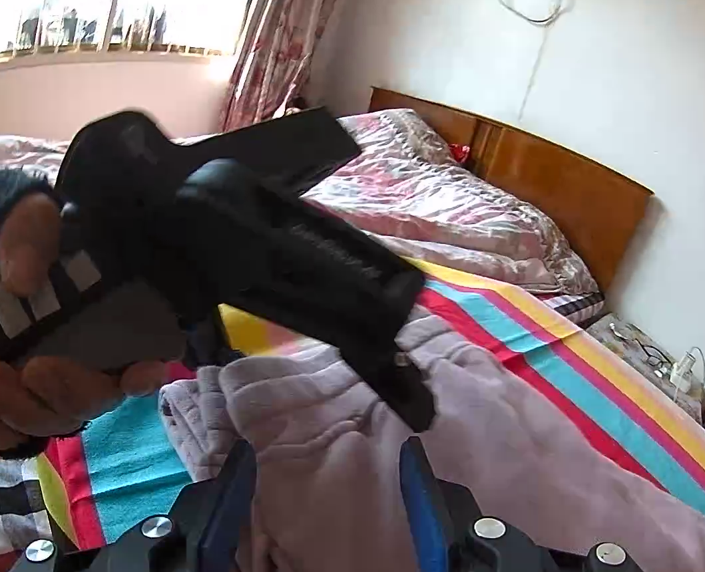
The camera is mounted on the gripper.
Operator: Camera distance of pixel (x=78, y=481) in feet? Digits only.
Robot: 0.6
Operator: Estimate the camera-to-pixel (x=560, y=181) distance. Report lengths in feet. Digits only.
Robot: 4.8
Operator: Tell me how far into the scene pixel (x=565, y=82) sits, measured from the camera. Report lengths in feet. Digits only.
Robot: 4.6
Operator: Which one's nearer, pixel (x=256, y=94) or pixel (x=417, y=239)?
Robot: pixel (x=417, y=239)
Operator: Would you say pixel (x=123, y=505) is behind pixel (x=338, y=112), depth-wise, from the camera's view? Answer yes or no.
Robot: No.
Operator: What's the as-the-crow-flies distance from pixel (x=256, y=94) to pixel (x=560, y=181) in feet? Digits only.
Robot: 5.1
